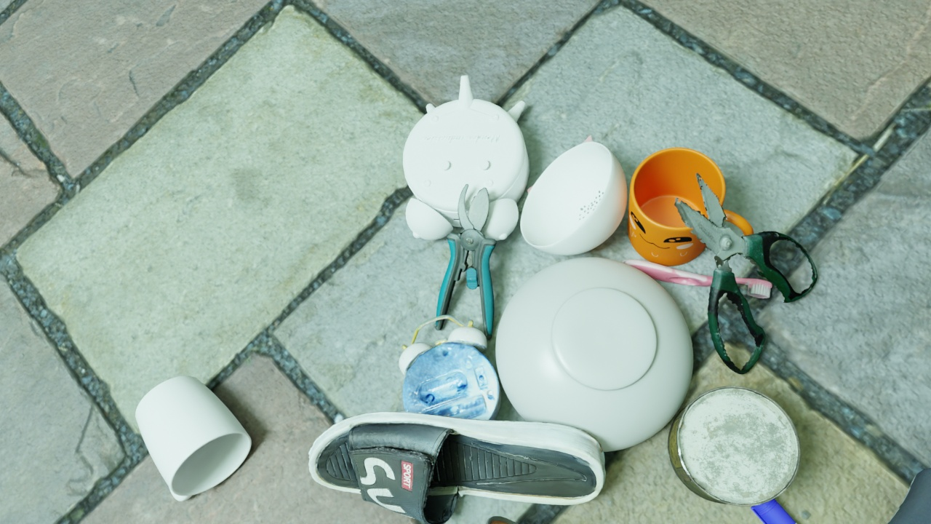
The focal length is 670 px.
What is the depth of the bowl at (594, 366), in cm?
58.1
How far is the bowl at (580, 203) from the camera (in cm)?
63.3
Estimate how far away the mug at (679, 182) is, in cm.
60.0
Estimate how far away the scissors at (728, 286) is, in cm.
55.1
